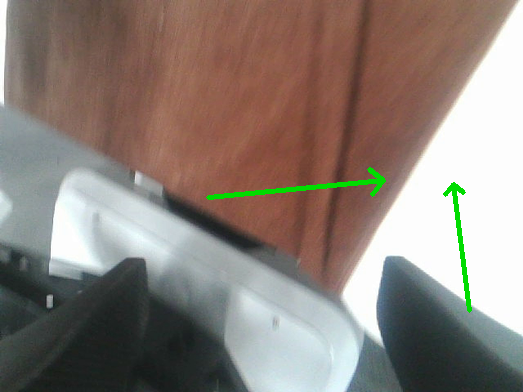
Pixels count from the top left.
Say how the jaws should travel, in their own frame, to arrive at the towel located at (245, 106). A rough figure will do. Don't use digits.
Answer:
Left one centimetre / up four centimetres / forward nine centimetres.
